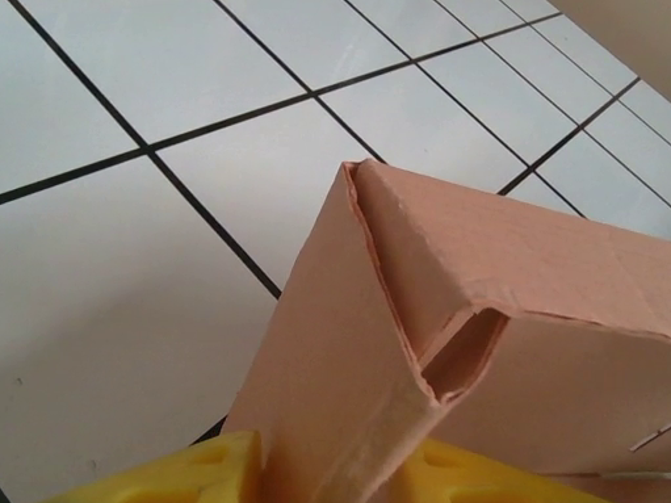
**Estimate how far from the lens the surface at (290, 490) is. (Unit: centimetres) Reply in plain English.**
The surface at (290, 490) is at a depth of 8.4 centimetres.

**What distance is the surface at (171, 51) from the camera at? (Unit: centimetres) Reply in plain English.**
The camera sees the surface at (171, 51) at a depth of 23.9 centimetres.

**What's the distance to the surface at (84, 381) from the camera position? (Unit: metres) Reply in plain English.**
Looking through the camera, the surface at (84, 381) is about 0.140 metres away.

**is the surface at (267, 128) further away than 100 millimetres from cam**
Yes.

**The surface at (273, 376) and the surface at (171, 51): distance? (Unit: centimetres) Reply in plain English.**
The surface at (171, 51) lies at a distance from the surface at (273, 376) of about 18.8 centimetres.

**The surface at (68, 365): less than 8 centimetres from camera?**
No.

